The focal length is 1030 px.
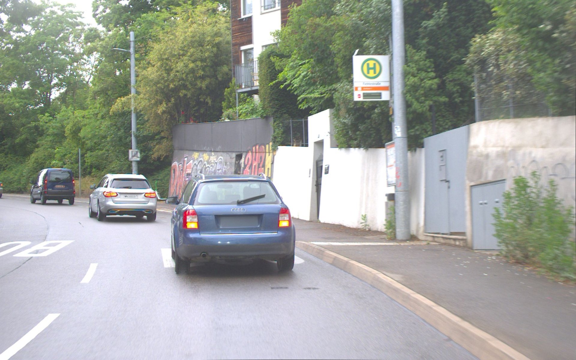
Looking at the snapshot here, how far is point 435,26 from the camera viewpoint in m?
20.1

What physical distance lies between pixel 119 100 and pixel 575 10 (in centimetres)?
4678

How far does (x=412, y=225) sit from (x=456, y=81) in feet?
9.81

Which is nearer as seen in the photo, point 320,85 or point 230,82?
point 320,85

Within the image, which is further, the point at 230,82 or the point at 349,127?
the point at 230,82

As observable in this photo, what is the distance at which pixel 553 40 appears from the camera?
45.2 ft

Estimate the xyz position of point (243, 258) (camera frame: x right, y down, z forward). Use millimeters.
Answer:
(-571, 1087, 13680)

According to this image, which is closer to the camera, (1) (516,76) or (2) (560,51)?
(2) (560,51)

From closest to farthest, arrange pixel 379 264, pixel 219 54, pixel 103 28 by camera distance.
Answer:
pixel 379 264 → pixel 219 54 → pixel 103 28

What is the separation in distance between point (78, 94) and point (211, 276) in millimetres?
64747

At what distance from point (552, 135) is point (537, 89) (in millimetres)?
1068

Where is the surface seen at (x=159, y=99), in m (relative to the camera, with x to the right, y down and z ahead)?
(-6.08, -3.67, 49.45)

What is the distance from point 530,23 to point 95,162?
5369 cm

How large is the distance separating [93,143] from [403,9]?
49.0 m

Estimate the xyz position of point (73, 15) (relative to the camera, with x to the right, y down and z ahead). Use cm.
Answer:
(-1596, -1202, 7729)

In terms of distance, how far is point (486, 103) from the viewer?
17.2m

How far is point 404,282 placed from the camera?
485 inches

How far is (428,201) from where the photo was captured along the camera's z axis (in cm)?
2010

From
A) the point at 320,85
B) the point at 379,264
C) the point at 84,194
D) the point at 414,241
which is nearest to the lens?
the point at 379,264

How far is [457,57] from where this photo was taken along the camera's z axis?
20357mm

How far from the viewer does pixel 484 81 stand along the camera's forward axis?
2064 cm

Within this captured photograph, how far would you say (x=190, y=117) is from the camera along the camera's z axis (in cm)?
4940

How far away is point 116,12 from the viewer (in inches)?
2573
